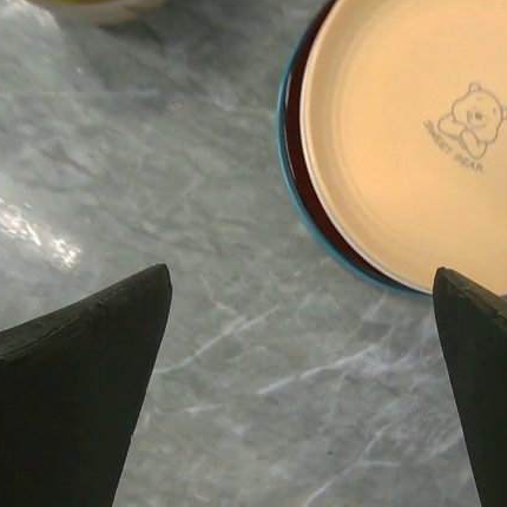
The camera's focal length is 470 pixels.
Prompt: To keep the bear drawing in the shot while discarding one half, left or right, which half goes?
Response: Left.

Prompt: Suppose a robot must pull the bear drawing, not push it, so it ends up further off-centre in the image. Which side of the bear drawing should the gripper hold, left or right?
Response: Right.

